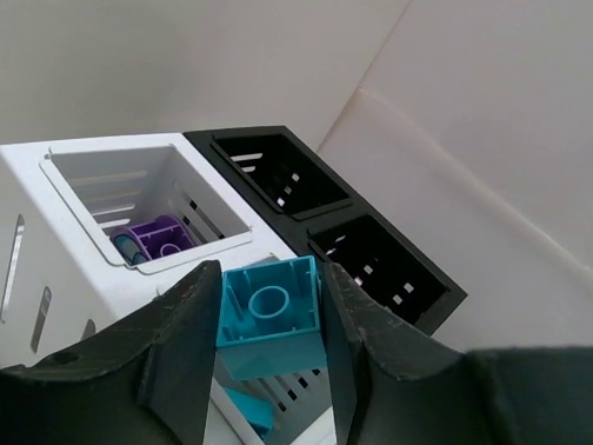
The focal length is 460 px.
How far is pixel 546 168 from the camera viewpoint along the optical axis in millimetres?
434

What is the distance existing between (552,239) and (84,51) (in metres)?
0.428

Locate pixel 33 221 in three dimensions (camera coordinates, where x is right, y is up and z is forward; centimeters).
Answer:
(-11.2, 0.0, 19.2)

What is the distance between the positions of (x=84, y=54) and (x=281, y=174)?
161 mm

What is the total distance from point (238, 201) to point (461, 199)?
31.1 centimetres

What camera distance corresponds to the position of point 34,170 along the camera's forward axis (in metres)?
0.201

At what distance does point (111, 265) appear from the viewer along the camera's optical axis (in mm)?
183

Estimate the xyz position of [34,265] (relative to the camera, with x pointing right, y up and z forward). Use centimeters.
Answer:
(-11.6, -1.9, 20.0)

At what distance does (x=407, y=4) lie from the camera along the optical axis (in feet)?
1.609

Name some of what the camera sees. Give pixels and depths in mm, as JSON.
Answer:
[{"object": "teal plastic brick", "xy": [266, 310], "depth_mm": 151}, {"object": "purple brick", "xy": [160, 236], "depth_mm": 261}, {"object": "white bin", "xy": [25, 263], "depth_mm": 205}]

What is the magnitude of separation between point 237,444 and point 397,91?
1.455ft

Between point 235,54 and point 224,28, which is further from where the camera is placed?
point 235,54

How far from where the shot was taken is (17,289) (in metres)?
0.217

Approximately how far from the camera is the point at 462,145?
1.572ft

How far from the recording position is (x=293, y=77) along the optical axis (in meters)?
0.459

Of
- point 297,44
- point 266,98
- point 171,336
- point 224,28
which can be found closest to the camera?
point 171,336

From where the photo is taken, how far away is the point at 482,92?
459mm

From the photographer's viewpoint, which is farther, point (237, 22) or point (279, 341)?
point (237, 22)
